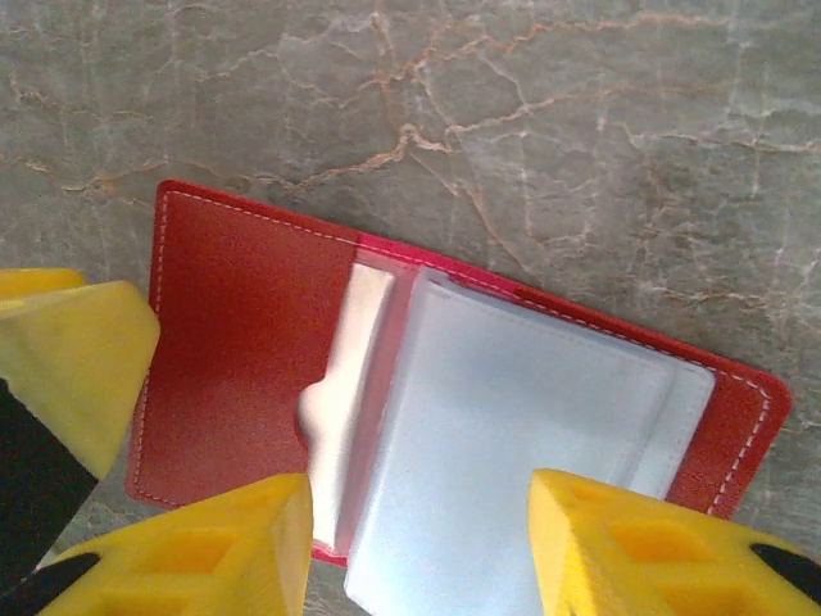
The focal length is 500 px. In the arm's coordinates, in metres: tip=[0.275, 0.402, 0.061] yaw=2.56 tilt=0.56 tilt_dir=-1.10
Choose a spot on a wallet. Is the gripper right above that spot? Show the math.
Wallet: pixel (394, 371)
Where the gripper would land: (471, 436)
Offset right in the image ~ -0.023 m
Offset up in the image ~ 0.011 m
Image right, in the arm's axes = (cos(yaw), sin(yaw)) = (cos(2.56), sin(2.56)) = (-0.836, 0.549)
Image up, in the arm's axes = (-sin(yaw), cos(yaw)) = (-0.549, -0.836)
Move = offset right * image right + offset up * image up = -0.023 * (-0.836, 0.549) + 0.011 * (-0.549, -0.836) = (0.013, -0.022) m
Goal = tip + move = (0.275, 0.402) + (0.013, -0.022) = (0.288, 0.380) m
Distance to move = sqrt(0.013**2 + (-0.022)**2) = 0.026 m
Lined up (within 0.02 m)? 0.026 >= 0.02, so no
